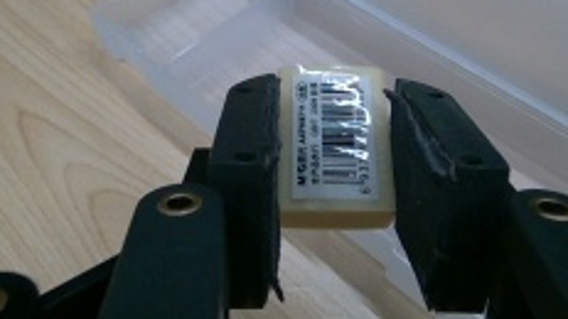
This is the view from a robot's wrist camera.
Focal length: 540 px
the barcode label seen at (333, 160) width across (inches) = 0.6
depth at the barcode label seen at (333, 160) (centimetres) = 9.8
